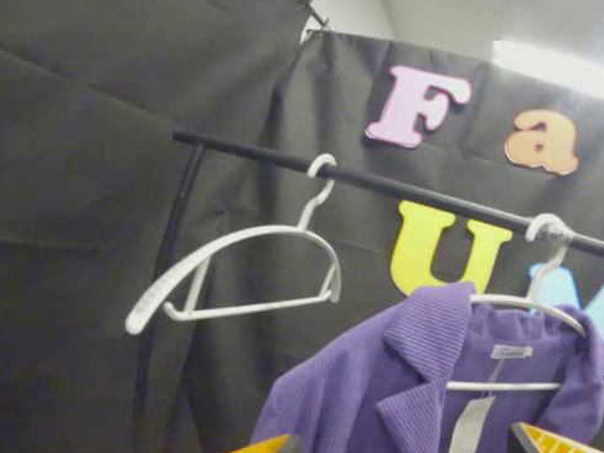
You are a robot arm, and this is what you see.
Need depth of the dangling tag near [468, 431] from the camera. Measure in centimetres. 32.8 centimetres.
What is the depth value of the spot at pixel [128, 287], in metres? 0.968 metres.
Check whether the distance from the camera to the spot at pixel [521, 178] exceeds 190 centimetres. No.
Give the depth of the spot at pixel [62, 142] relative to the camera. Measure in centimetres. 75.0 centimetres.
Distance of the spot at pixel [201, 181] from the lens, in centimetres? 111.9 centimetres.
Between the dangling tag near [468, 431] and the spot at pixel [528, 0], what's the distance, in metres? 2.977 metres.
